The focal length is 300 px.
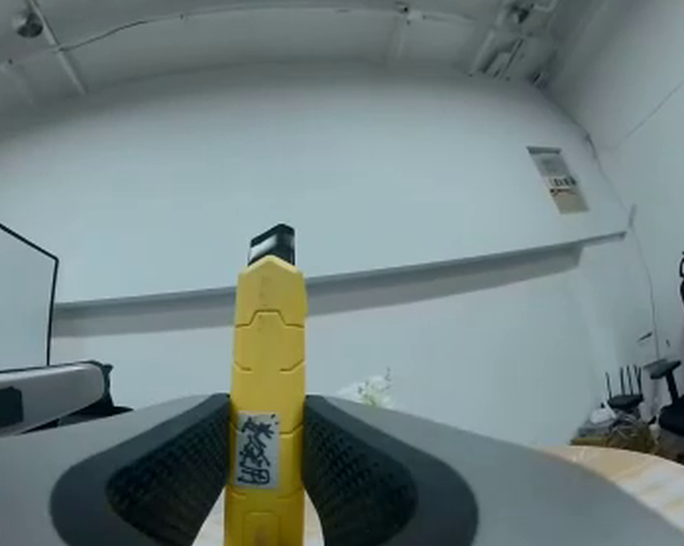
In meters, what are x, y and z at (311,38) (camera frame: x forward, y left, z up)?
(1.667, 0.137, 1.590)

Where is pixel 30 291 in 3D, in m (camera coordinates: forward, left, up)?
(0.829, 1.307, -0.107)

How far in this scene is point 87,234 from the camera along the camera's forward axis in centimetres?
113.5

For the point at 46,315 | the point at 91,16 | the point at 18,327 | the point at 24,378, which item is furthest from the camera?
the point at 91,16

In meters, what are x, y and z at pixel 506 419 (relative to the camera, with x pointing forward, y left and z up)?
(1.492, -0.909, -0.784)

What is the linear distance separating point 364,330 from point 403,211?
64.9cm

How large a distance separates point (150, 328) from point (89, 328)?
1.118ft

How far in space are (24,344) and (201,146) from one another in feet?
4.363

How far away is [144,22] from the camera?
1.092 metres

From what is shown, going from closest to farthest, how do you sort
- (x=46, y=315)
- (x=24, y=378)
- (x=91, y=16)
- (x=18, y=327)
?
(x=24, y=378) < (x=18, y=327) < (x=46, y=315) < (x=91, y=16)

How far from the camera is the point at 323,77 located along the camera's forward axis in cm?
178.3

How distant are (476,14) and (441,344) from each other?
2393mm

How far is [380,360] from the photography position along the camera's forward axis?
1.441 meters

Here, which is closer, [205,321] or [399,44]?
[205,321]

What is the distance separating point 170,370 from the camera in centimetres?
119.1

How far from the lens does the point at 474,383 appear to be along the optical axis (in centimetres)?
151.3

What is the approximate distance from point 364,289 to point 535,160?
1.644 metres

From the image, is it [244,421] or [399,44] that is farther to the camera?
[399,44]

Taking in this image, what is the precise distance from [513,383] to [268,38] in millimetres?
2578

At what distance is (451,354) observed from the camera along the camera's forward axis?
153.4 centimetres

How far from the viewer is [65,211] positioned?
113.4 cm

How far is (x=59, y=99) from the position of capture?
1.306 meters

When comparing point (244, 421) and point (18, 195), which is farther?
point (18, 195)
